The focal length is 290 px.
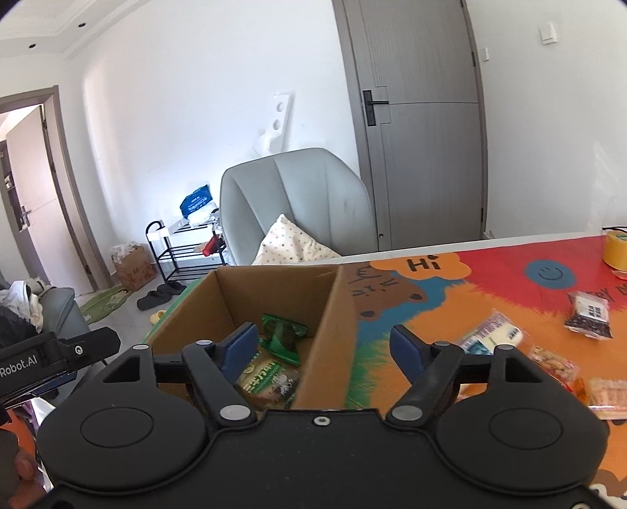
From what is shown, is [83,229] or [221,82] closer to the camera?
[221,82]

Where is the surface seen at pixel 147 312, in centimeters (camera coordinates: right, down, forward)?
(-124.8, 39.1, 179.9)

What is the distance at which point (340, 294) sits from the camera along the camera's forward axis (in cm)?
25.9

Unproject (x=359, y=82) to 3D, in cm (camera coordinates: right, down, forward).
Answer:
(22.6, -107.2, 155.2)

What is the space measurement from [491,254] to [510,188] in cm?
129.8

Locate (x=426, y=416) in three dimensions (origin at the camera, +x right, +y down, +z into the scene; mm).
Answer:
(23, 35, 55)

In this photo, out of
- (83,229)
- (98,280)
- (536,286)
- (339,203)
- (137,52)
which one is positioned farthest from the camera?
(98,280)

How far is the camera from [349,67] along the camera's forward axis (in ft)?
4.95

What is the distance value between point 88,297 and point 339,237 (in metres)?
2.67

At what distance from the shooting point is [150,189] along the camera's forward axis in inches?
78.90

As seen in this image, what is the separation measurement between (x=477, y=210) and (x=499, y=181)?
33.5 cm

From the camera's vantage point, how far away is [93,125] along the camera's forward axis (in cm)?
174.8

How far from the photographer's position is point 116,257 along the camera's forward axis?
2.06 metres

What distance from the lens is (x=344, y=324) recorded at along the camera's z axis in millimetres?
259

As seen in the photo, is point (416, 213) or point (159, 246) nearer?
point (416, 213)

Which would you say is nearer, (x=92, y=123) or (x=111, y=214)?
(x=92, y=123)

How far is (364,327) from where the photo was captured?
35.2cm

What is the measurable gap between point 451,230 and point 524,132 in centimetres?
93.2

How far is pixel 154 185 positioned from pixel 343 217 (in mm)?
1793

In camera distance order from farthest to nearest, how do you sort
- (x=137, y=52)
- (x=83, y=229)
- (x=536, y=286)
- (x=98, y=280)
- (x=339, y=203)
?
(x=98, y=280)
(x=83, y=229)
(x=137, y=52)
(x=339, y=203)
(x=536, y=286)

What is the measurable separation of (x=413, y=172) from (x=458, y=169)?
0.32 meters

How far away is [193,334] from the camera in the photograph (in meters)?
0.28

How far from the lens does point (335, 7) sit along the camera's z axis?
51.85 inches
